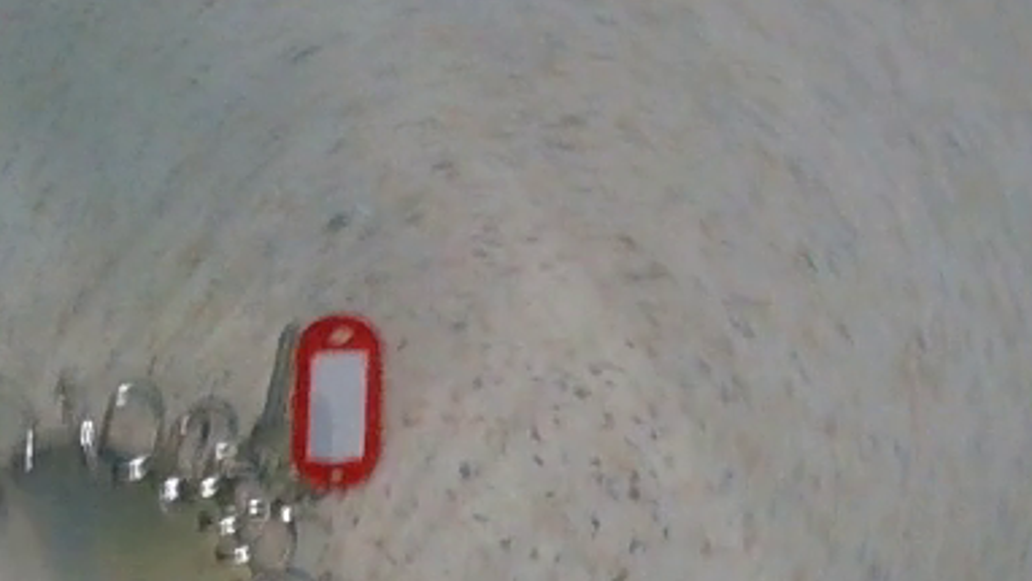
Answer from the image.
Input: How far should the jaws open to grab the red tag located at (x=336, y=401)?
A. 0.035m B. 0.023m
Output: B
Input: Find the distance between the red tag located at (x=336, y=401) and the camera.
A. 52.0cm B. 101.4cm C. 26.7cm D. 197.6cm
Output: C
